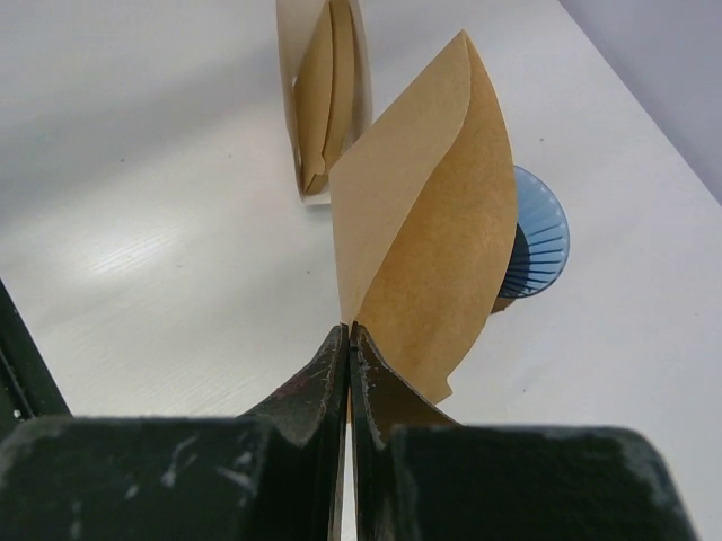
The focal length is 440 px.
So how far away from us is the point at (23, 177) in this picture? 15.2 in
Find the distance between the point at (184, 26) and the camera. 18.1 in
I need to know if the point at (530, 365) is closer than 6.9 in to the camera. No
